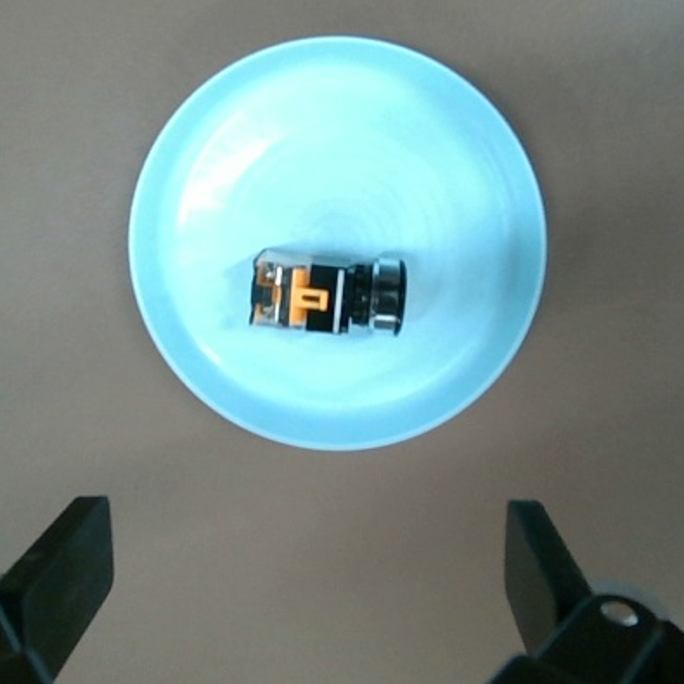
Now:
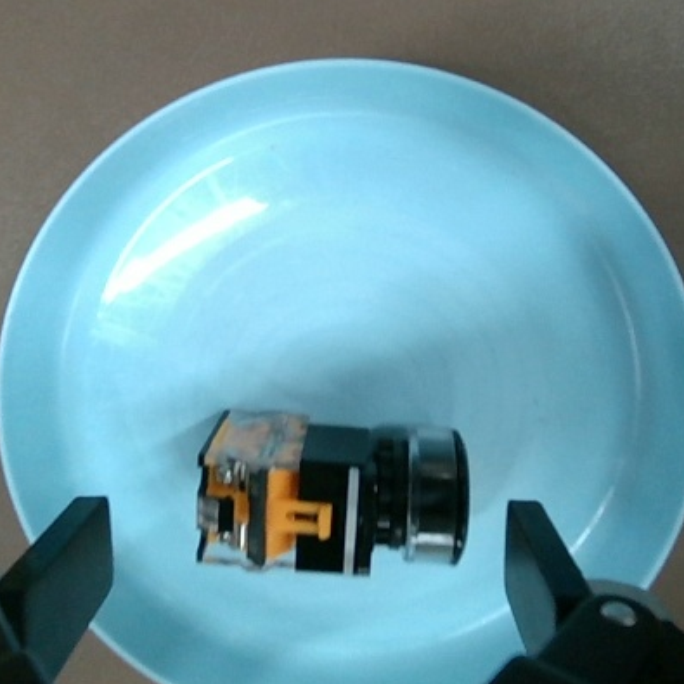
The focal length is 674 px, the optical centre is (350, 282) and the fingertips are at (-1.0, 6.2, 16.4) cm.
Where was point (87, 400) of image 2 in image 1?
[180, 241]
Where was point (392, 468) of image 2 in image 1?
[363, 277]
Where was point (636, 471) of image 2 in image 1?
[506, 300]
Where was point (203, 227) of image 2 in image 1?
[254, 136]
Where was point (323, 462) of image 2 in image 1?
[324, 266]
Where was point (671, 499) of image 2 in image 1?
[521, 313]
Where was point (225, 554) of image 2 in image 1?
[266, 321]
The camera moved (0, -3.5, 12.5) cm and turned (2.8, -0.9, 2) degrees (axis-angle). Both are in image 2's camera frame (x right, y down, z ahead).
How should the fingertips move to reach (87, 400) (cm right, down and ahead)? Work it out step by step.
Match in image 1: (180, 241)
Lens distortion: small
Corrected for the turn = (180, 241) rotated by (-2.8, 0.9, -2) degrees = (191, 280)
Shift in y = 280 − 400 = -120 px
Pixels from centre = 280 − 282 = -2 px
Depth = (focal length × move down − pixels from centre × move ahead) ÷ shift = (674 × (-3.5) − (-2) × 12.5) ÷ (-120) = (-2359 − (-25)) ÷ (-120) = -2334 ÷ (-120) = 19.4 cm
Right of the camera = (x − centre x) × depth ÷ focal length = (87 − 350) × 19.4 ÷ 674 = -7.6 cm
Down from the camera = (y − centre y) × depth ÷ focal length = (400 − 282) × 19.4 ÷ 674 = 3.4 cm
Offset = (right, down, depth) − fingertips = (-7.6, 3.4, 19.4) − (-1.0, 6.2, 16.4) = (-6.6, -2.8, 3.0) cm
Is that point where the fingertips would close? no
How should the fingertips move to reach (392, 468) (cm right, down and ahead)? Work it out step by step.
Match in image 1: (363, 277)
Lens distortion: small
Corrected for the turn = (363, 277) rotated by (-2.8, 0.9, -2) degrees = (374, 309)
Shift in y = 309 − 468 = -159 px
Pixels from centre = 309 − 282 = 27 px
Depth = (focal length × move down − pixels from centre × move ahead) ÷ shift = (674 × (-3.5) − 27 × 12.5) ÷ (-159) = (-2359 − 337.5) ÷ (-159) = -2696.5 ÷ (-159) = 17.0 cm
Right of the camera = (x − centre x) × depth ÷ focal length = (392 − 350) × 17.0 ÷ 674 = 1.1 cm
Down from the camera = (y − centre y) × depth ÷ focal length = (468 − 282) × 17.0 ÷ 674 = 4.7 cm
Offset = (right, down, depth) − fingertips = (1.1, 4.7, 17.0) − (-1.0, 6.2, 16.4) = (2.1, -1.5, 0.6) cm
Is that point where the fingertips would close? maybe
